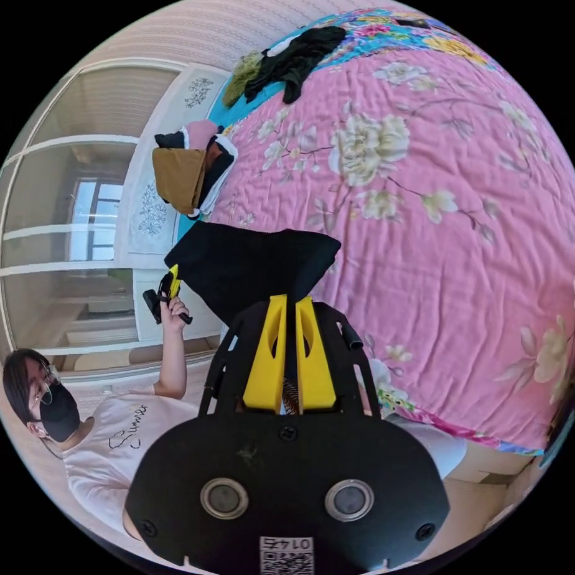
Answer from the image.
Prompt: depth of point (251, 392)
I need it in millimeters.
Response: Around 59 millimeters

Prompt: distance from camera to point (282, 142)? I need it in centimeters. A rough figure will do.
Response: Around 36 centimeters

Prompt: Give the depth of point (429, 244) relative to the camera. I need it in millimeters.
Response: Around 170 millimeters

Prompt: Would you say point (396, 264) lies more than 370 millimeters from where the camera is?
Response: No

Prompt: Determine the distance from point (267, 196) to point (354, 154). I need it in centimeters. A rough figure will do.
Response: Around 23 centimeters

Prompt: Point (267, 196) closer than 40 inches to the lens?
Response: Yes

